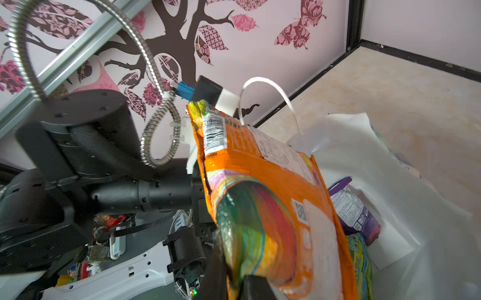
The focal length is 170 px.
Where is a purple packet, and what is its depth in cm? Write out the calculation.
Position in the image: (358, 221)
Endpoints: (334, 183), (370, 243)
Apparent size = sqrt((370 - 334)**2 + (243 - 183)**2) = 70 px
Actual size ~ 12.5 cm
Depth = focal length * actual size / apparent size = 170 * 12.5 / 70 = 30.4 cm
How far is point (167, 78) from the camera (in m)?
0.45
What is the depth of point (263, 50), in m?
0.51
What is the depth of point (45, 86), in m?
0.34
